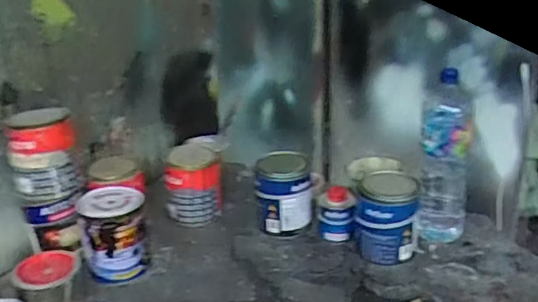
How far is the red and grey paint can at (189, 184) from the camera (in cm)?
113.1
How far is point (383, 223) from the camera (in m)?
0.934
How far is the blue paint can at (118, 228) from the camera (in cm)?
96.8
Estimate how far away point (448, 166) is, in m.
0.930
